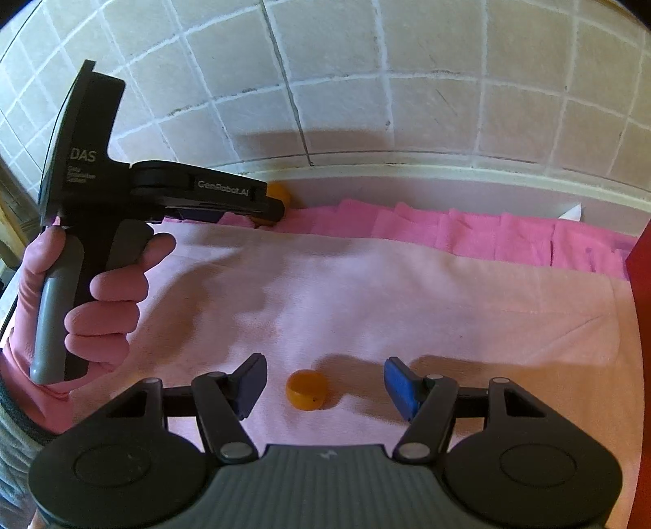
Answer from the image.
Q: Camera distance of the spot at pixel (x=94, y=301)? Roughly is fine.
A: Looks like 143 mm.
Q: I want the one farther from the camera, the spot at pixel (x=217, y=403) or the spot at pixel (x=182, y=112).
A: Probably the spot at pixel (x=182, y=112).
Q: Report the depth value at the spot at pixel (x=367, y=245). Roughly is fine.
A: That's 220 mm.
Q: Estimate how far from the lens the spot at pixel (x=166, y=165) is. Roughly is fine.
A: 134 mm or so.
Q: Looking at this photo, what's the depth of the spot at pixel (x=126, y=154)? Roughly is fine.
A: Approximately 283 mm.
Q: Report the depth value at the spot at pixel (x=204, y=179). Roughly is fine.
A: 152 mm or so.
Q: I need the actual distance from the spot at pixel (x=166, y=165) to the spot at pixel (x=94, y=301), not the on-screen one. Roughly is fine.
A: It comes to 91 mm.
